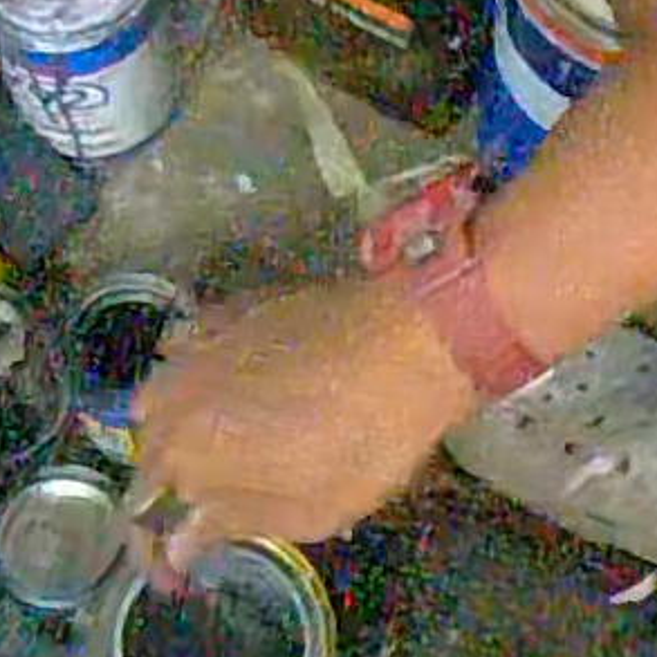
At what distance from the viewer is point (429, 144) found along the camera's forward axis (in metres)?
0.792

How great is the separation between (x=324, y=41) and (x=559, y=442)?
28.1 cm

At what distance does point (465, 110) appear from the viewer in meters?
0.779

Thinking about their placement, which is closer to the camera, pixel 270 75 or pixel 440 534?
pixel 440 534

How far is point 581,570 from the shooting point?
67.7 centimetres

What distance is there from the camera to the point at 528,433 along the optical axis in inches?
27.06

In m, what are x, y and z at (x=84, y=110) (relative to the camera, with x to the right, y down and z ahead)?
(-0.147, -0.131, 0.747)

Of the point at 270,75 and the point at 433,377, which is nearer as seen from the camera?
the point at 433,377

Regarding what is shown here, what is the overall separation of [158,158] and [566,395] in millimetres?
296

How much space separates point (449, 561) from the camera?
2.262ft

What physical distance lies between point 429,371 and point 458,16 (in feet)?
0.708

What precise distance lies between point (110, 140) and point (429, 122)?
7.85 inches

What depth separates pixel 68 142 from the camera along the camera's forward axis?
76.0 centimetres

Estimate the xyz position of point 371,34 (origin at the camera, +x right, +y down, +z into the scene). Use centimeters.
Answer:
(2.6, -18.0, 76.0)

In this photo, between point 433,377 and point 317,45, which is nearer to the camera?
point 433,377

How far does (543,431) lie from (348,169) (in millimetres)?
222

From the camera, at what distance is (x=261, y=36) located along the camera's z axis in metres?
0.764

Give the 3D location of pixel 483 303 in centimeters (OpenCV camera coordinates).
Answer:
(8.6, -1.4, 70.1)

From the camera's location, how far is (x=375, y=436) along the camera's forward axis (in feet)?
2.272

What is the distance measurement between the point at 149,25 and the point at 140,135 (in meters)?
0.083

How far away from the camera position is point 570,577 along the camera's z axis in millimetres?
677
